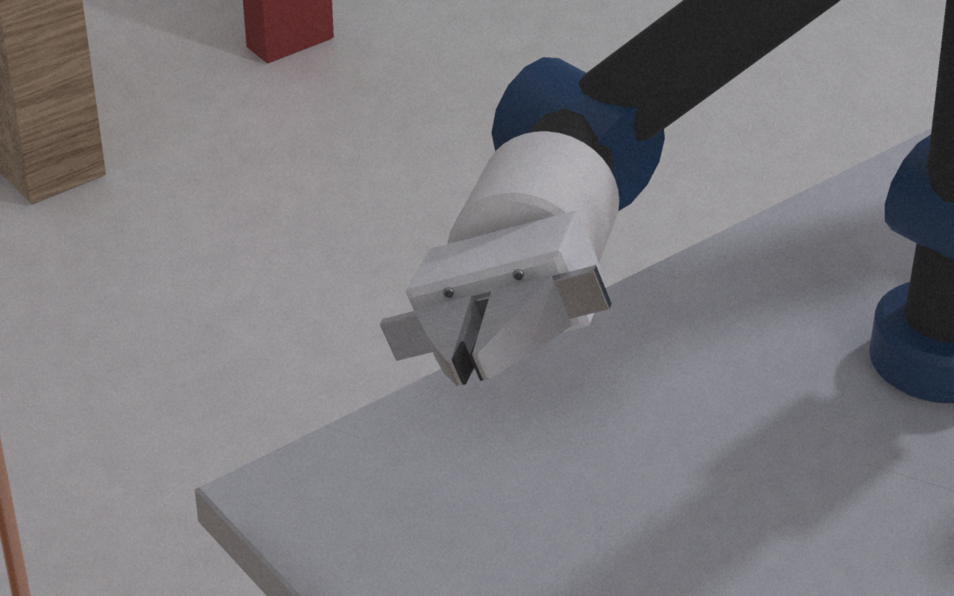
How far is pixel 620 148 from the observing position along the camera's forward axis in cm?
106.0

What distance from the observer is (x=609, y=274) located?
104.71 inches

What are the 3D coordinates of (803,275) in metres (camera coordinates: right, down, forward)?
(0.203, -0.014, 1.302)

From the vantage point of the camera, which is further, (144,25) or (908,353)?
(144,25)

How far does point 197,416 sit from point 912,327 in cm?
137.5

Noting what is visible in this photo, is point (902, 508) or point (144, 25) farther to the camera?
point (144, 25)

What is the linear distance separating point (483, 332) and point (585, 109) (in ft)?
0.684

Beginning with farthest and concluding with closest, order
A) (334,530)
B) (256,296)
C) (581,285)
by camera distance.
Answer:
(256,296)
(334,530)
(581,285)

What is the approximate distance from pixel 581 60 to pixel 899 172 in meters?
1.914

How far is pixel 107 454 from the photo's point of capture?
94.41 inches

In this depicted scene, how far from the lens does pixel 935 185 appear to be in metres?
1.142

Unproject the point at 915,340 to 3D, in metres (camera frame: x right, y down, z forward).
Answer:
(0.251, 0.025, 1.199)

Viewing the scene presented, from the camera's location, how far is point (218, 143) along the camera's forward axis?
113.55 inches

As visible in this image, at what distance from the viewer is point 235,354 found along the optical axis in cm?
253.7

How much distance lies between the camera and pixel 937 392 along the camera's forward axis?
3.937 ft

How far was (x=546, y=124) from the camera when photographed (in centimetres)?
104.9

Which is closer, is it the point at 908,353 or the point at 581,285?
the point at 581,285

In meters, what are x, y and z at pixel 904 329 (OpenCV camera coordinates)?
(0.247, 0.018, 1.206)

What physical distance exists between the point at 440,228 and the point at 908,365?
1.570m

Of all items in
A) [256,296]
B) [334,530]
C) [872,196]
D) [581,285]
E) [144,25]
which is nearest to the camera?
[581,285]

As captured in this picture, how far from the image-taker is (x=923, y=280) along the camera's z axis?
1183mm

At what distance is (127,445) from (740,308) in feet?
4.188

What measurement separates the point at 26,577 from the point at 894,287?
35.78 inches
